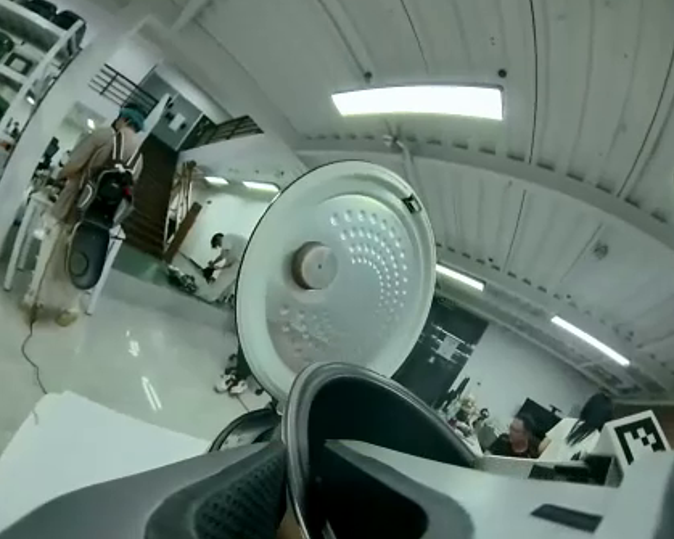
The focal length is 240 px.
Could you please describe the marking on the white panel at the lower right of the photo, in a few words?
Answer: Black and white square marker
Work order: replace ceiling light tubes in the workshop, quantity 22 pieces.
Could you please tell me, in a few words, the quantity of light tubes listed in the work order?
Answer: 22 pieces
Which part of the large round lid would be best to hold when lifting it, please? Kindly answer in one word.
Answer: Knob
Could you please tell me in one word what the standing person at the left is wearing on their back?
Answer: Backpack
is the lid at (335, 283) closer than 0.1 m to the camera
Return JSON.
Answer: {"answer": false}
